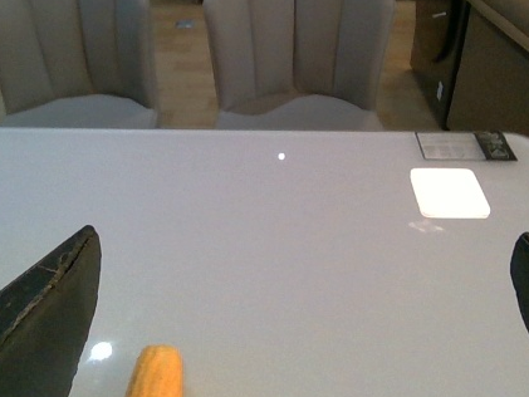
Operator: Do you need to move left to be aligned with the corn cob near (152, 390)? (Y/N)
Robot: Y
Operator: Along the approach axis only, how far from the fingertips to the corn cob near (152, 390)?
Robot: 15.1 cm
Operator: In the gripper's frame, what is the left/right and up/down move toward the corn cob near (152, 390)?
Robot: left 9.2 cm and down 28.3 cm
